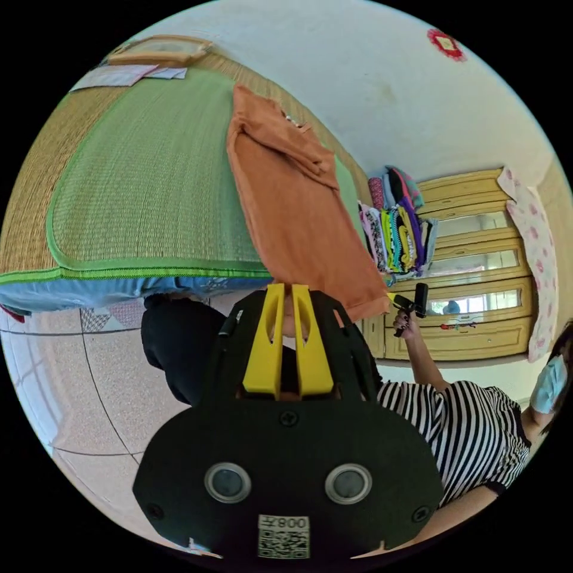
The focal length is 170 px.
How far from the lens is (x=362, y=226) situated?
1.02 m

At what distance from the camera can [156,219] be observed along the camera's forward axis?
22.0 cm

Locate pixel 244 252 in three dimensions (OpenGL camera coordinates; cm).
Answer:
(-9.6, 8.6, -35.3)

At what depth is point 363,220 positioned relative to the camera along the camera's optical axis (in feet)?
3.42

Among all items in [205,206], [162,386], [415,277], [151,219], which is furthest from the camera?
[415,277]

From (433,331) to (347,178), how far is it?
6.083 feet

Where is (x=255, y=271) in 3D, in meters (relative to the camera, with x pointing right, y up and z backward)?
(-0.073, 0.046, -0.370)

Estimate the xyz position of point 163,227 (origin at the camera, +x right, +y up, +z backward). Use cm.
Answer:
(-21.7, 11.2, -23.0)

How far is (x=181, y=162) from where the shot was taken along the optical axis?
249 millimetres

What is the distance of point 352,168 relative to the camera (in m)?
1.15

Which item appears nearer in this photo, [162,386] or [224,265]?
[224,265]

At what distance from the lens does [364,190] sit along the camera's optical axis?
1298 mm

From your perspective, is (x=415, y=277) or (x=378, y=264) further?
(x=415, y=277)

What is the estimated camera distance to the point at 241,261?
34.6 centimetres

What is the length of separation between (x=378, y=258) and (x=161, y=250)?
1.16m

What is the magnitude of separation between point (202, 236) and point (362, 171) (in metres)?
1.84

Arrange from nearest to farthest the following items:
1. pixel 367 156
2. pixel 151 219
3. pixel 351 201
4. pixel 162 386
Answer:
1. pixel 151 219
2. pixel 162 386
3. pixel 351 201
4. pixel 367 156

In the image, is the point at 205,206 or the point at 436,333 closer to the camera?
the point at 205,206

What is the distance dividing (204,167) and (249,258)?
0.24m

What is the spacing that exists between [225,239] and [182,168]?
0.19m

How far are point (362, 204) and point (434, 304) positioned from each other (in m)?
1.45

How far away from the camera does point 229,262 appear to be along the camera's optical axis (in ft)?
1.06

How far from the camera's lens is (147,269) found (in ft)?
0.69
